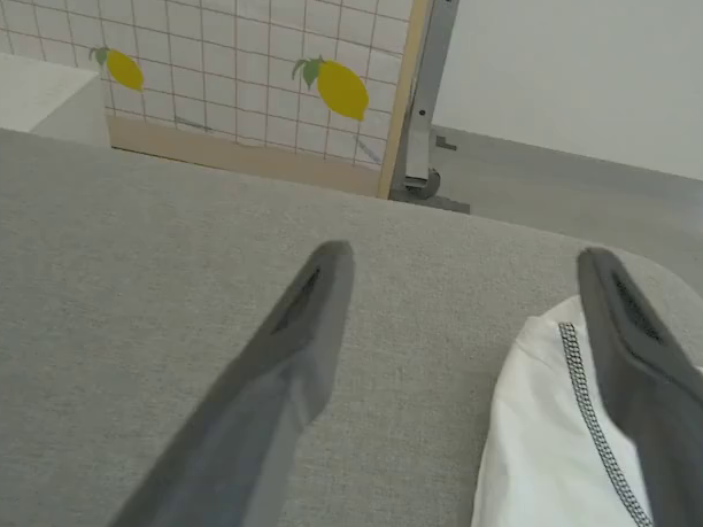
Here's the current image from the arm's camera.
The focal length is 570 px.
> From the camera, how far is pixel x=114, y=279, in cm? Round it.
about 33 centimeters
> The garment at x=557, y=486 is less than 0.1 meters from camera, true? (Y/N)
N
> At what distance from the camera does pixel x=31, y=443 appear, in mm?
about 264 millimeters
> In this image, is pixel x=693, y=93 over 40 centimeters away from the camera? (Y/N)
Y
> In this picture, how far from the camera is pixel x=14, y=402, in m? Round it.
about 0.28 meters
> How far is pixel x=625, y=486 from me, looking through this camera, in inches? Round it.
about 10 inches
